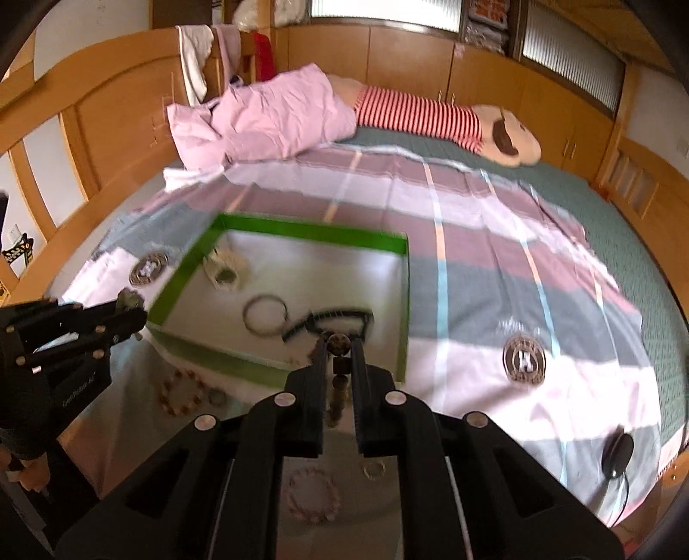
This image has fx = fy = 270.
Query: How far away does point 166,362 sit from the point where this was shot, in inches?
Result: 10.4 inches, roughly.
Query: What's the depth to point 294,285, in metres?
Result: I'd say 0.358 metres.
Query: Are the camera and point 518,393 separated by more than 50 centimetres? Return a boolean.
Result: false
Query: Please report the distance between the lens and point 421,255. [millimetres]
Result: Somewhere near 413 millimetres.
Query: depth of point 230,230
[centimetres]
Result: The camera is 37.4 centimetres from point 230,230.
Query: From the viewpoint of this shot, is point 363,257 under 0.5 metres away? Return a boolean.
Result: true
